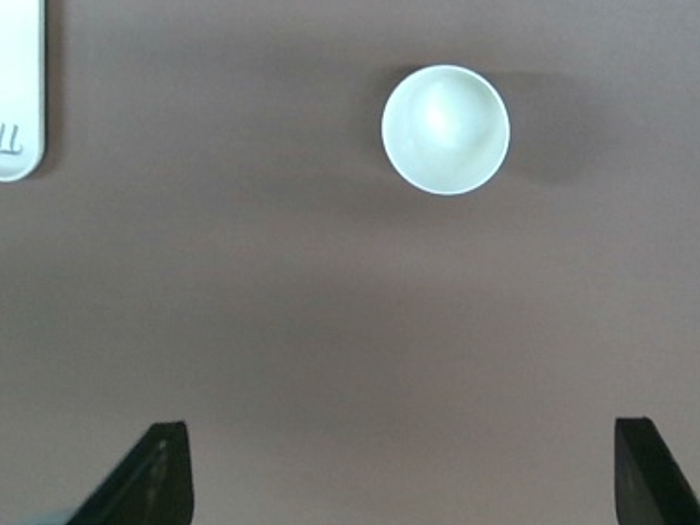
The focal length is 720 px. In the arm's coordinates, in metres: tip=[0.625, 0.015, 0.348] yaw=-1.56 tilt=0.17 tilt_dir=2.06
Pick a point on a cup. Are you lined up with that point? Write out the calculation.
Cup: pixel (447, 131)
Where the gripper would land: (506, 155)
Gap right in the image ≈ -0.039 m
Gap up in the image ≈ 0.018 m
Image right, in the arm's axes = (cos(yaw), sin(yaw)) = (cos(-1.56), sin(-1.56)) = (0.011, -1.000)
Image up, in the arm's axes = (-sin(yaw), cos(yaw)) = (1.000, 0.011)
Move = gap right * image right + gap up * image up = -0.039 * (0.011, -1.000) + 0.018 * (1.000, 0.011) = (0.018, 0.039) m
Target = tip + move = (0.625, 0.015) + (0.018, 0.039) = (0.643, 0.054) m
Length of the move = sqrt(0.018^2 + 0.039^2) = 0.043 m
Lined up (within 0.02 m)? 0.043 >= 0.02, so no
